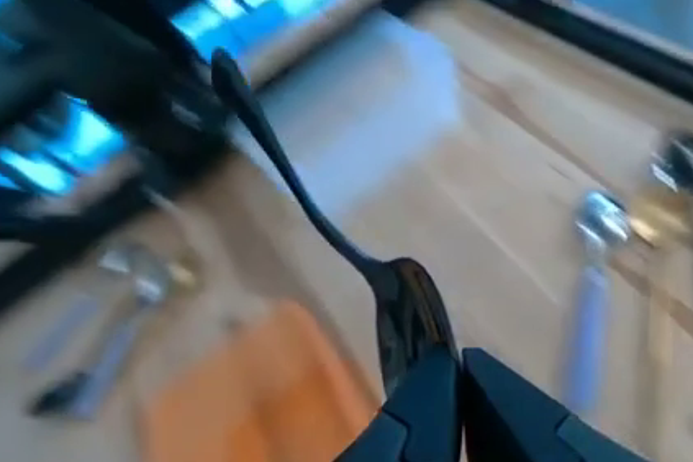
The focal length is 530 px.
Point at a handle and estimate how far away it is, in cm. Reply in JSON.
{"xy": [104, 372], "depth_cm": 47.8}
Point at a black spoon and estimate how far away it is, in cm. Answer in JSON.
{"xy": [392, 277], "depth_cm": 13.6}
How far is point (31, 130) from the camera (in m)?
0.86
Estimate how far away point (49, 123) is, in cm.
87.4
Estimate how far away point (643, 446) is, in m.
0.29
